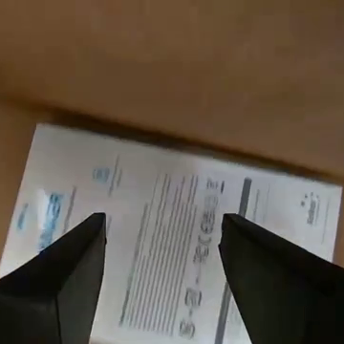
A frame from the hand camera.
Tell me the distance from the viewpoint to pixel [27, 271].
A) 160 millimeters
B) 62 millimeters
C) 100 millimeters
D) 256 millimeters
B) 62 millimeters
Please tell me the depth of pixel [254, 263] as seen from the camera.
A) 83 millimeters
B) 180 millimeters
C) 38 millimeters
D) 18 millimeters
A) 83 millimeters
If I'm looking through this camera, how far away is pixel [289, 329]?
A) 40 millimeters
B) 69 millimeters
B) 69 millimeters
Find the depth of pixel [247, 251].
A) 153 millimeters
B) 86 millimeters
B) 86 millimeters
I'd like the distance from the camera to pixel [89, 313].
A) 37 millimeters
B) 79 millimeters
B) 79 millimeters
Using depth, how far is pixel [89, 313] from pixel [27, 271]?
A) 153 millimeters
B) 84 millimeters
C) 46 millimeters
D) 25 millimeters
D) 25 millimeters
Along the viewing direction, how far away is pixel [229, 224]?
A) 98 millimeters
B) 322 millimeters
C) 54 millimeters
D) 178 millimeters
A) 98 millimeters
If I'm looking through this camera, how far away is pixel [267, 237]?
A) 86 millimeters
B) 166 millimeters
A) 86 millimeters
